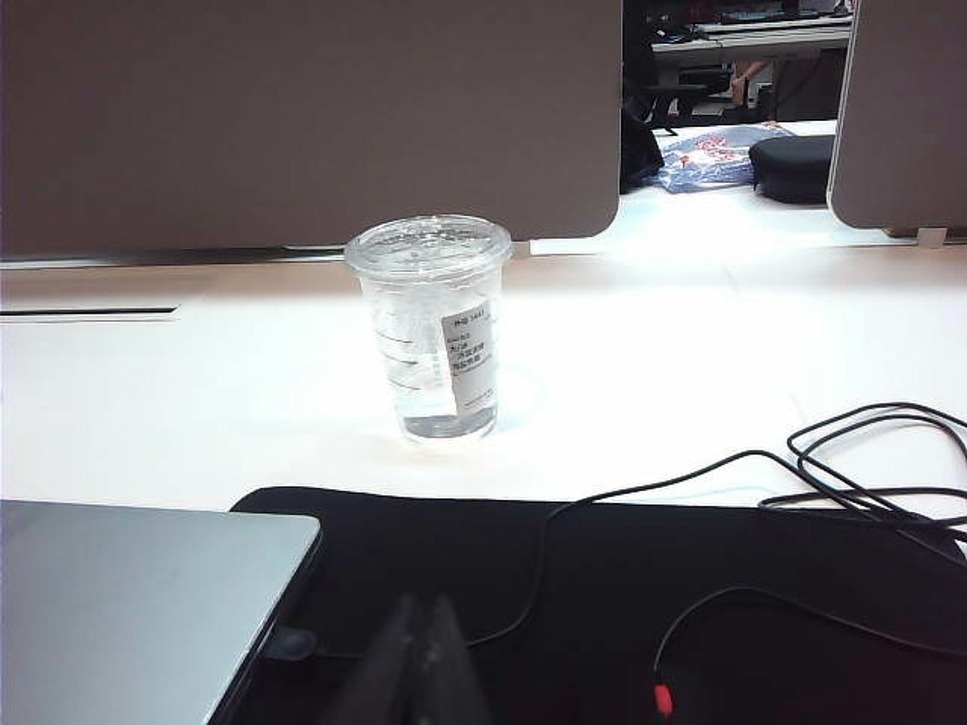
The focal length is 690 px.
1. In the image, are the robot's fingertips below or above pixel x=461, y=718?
Above.
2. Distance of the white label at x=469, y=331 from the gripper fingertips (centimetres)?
29.4 cm.
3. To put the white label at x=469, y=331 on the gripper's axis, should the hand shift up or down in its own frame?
Down.
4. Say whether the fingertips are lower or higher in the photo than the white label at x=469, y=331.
Lower.
